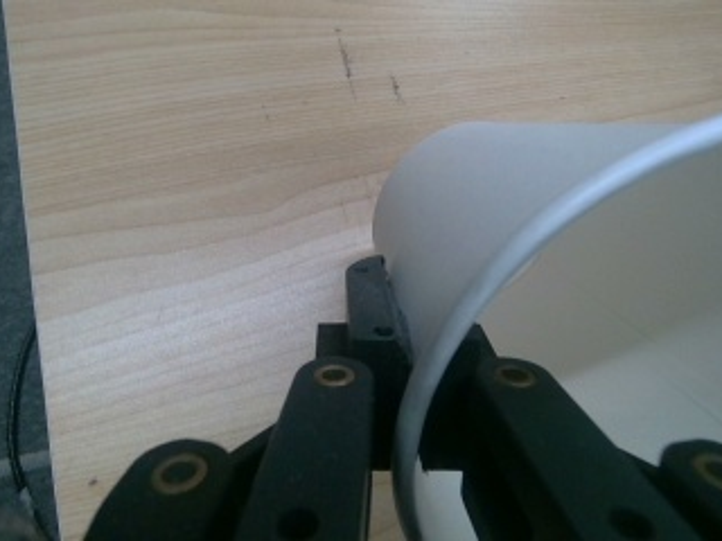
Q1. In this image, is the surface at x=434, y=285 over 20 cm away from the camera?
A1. no

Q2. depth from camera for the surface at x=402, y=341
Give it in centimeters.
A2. 8 cm

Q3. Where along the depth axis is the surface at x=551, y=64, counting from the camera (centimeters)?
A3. 25 cm

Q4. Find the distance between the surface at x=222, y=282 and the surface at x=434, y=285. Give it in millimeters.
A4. 134 mm

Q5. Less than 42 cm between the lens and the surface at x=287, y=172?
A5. yes

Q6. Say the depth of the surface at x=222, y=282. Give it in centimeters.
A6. 20 cm

